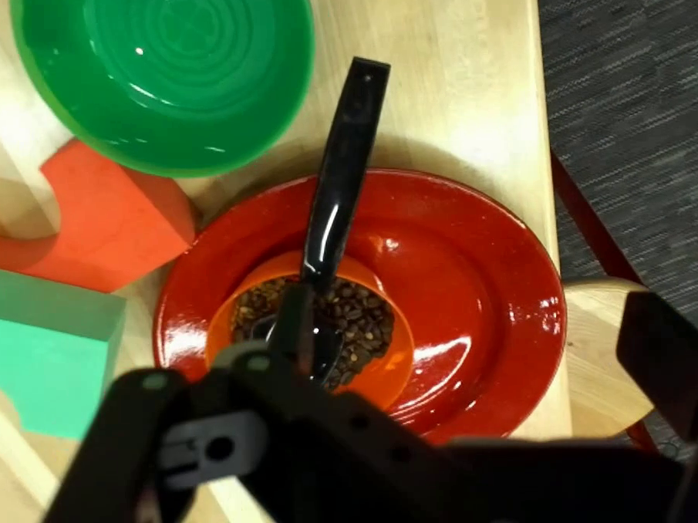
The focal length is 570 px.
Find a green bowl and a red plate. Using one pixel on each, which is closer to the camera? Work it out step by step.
Green bowl: pixel (167, 49), depth: about 27.2 cm
Red plate: pixel (455, 255), depth: about 34.2 cm
Depths: 27.2 < 34.2
Answer: green bowl
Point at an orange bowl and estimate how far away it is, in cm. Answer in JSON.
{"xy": [380, 382], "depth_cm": 34.8}
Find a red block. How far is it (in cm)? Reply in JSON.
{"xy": [126, 217], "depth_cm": 28.5}
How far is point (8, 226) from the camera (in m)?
0.325
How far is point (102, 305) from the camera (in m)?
0.299
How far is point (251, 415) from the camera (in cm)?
10.7
